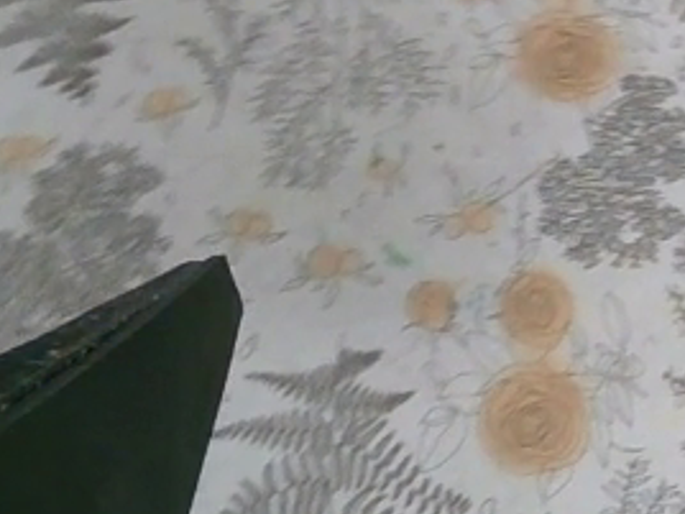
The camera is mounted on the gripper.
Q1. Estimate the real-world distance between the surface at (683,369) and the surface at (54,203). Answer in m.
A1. 0.248

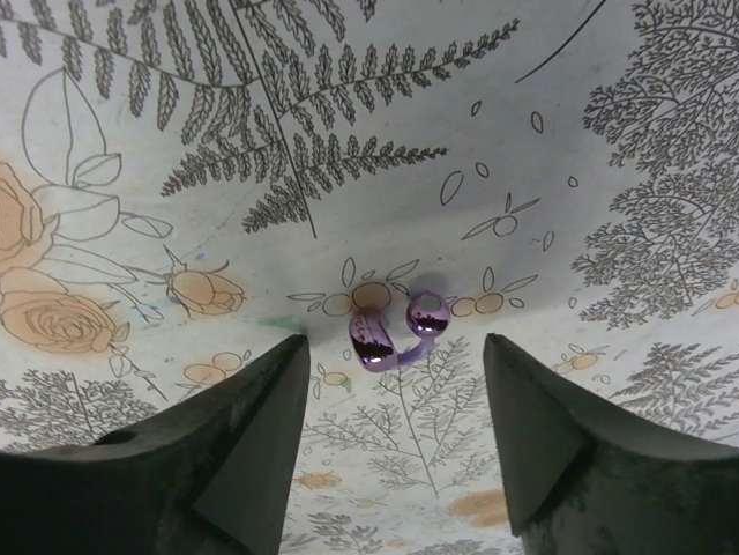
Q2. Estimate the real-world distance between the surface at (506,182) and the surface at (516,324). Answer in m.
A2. 0.060

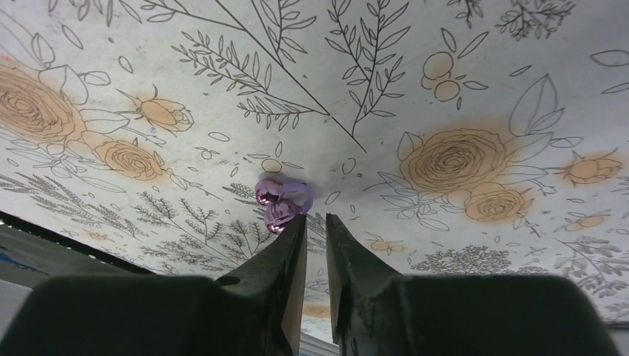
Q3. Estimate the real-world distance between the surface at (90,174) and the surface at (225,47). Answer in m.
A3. 0.107

